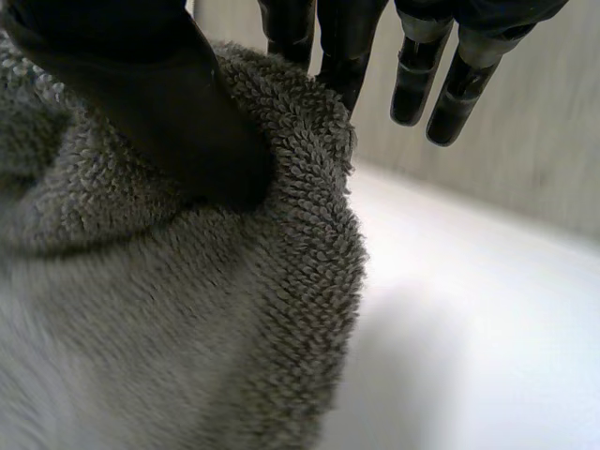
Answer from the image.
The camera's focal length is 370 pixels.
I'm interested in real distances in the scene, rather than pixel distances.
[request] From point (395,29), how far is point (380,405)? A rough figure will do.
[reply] It's about 585 mm.
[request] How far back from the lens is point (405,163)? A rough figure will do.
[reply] It's roughly 662 mm from the lens.
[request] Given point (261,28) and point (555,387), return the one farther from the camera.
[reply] I think point (261,28).
